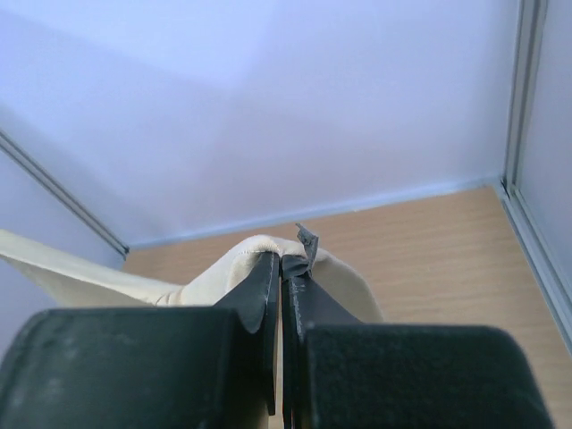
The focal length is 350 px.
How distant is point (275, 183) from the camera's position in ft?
3.107

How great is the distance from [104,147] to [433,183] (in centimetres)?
85.8

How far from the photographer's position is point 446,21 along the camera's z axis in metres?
0.626

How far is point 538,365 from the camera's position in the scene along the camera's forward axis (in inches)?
22.29

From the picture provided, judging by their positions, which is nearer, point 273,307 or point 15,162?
point 273,307

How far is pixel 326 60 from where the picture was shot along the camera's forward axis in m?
0.694

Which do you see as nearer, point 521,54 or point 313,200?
point 521,54

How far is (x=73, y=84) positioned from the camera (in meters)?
0.776

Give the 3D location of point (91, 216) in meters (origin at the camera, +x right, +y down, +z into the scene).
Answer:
(-0.622, 0.008, 1.104)

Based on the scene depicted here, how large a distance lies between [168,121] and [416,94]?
1.853 feet

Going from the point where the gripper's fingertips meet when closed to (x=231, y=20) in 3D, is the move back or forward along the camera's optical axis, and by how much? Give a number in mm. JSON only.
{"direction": "forward", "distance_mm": 503}

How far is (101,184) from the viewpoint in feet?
3.298

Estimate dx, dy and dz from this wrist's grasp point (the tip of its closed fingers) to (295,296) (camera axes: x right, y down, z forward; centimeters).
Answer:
(0.5, 0.3, -5.8)

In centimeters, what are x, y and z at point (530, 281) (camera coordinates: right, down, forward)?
(46.0, 12.9, 65.6)

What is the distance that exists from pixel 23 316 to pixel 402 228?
97.9 cm

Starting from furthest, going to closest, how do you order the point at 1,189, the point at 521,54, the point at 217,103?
the point at 1,189
the point at 217,103
the point at 521,54

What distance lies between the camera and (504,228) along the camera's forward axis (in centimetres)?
74.9

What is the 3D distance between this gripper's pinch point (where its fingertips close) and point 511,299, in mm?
668

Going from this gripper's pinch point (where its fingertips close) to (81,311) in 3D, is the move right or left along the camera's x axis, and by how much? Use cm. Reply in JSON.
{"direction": "left", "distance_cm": 1.7}

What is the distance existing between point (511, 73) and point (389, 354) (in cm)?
83.3

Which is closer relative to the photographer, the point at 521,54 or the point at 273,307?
the point at 273,307

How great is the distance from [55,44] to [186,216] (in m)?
0.537

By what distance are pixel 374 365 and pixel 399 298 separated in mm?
748

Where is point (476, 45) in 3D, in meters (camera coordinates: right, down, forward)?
(0.356, -0.318, 0.651)

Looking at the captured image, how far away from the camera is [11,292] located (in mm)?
866

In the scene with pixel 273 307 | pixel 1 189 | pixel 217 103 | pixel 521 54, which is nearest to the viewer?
pixel 273 307

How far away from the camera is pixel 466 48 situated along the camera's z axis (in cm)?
65.6
